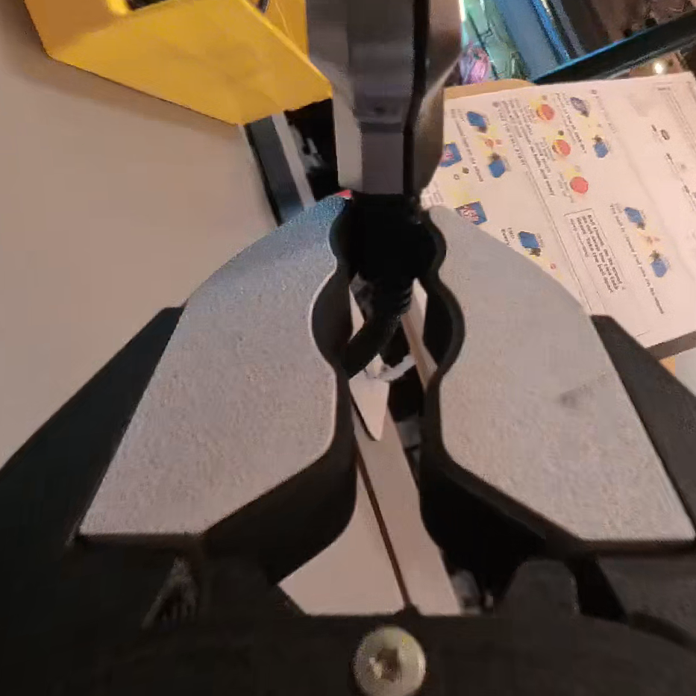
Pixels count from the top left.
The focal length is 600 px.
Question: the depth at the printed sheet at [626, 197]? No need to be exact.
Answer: 0.56 m.

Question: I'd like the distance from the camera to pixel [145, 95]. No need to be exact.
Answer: 0.38 m.

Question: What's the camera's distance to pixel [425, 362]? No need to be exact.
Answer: 0.49 m.

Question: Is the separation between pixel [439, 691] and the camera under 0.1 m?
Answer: Yes.

